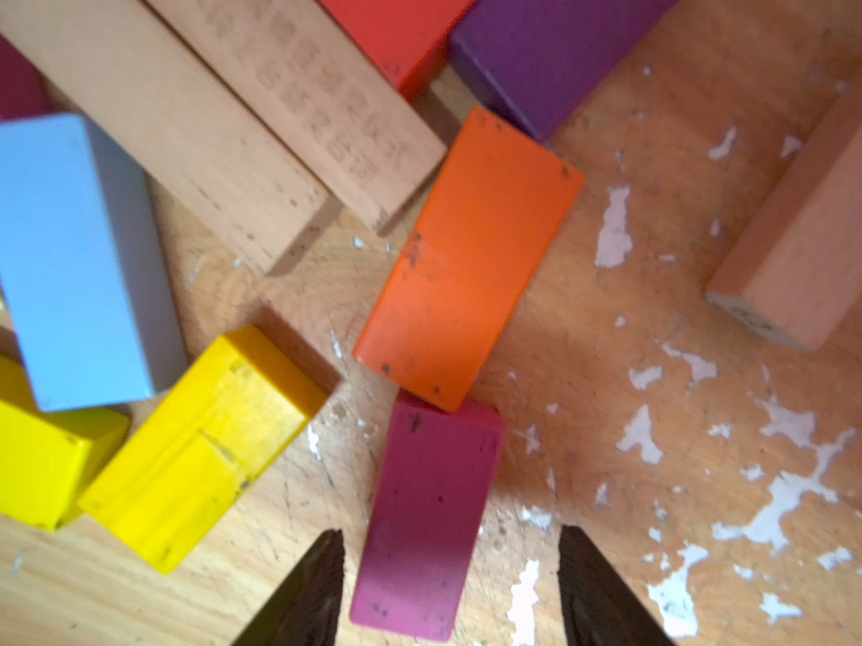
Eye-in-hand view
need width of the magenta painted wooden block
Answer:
1.1 inches
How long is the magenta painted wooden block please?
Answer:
2.2 inches
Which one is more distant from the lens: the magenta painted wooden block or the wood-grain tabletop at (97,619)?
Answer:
the wood-grain tabletop
